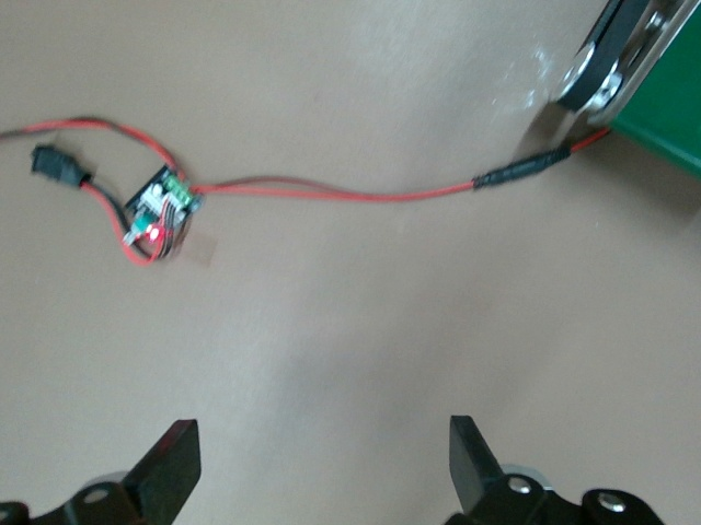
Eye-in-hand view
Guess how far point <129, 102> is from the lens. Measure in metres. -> Point <129, 102> sits about 0.289 m away.
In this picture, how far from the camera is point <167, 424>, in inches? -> Close to 13.9 in.
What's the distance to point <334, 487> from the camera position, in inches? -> Roughly 13.7 in from the viewpoint.
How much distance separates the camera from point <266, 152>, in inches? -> Estimated at 11.3 in.
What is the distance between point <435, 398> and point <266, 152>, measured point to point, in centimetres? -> The distance is about 21.4 cm.
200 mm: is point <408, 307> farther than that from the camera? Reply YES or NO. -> YES
